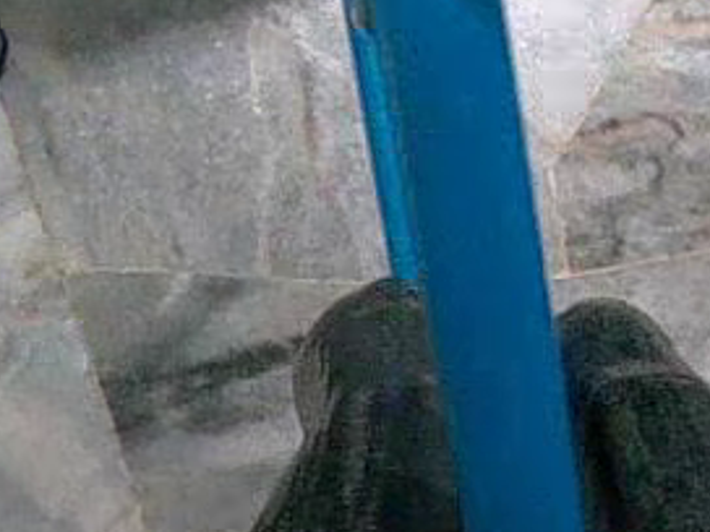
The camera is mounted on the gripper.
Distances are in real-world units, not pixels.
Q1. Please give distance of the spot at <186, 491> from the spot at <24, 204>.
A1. about 218 mm

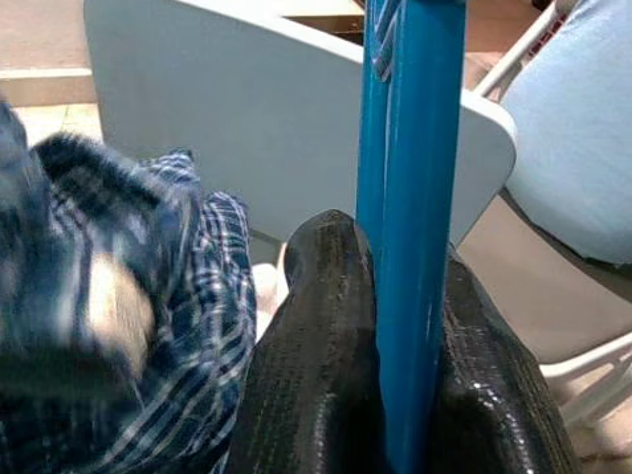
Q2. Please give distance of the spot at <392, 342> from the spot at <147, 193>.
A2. about 166 mm

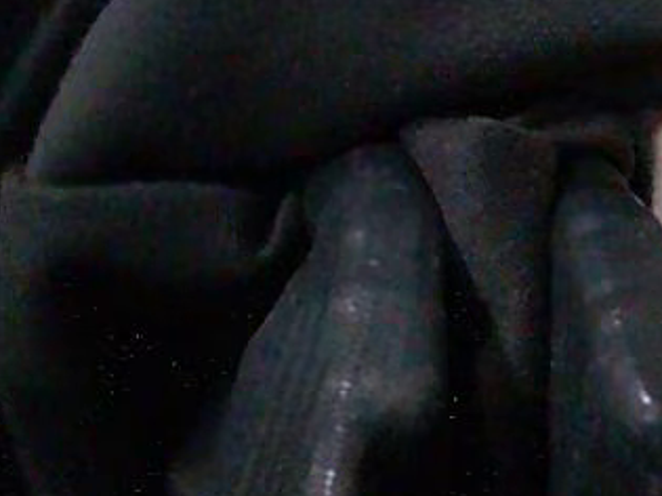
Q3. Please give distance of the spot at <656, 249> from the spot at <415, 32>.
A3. about 32 mm

